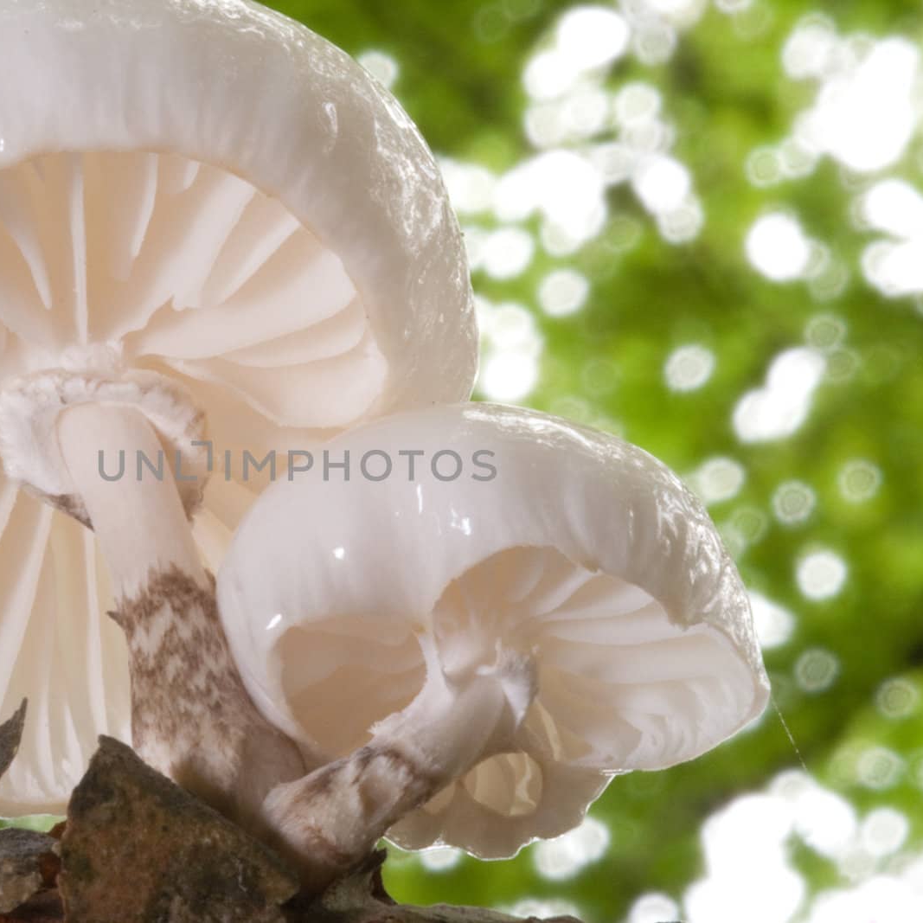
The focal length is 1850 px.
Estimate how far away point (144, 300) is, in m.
0.11
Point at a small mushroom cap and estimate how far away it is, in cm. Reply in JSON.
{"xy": [484, 587], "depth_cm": 10.1}
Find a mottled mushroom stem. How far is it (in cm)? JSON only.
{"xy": [150, 574], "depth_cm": 10.8}
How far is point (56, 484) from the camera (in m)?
0.11
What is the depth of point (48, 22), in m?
0.10
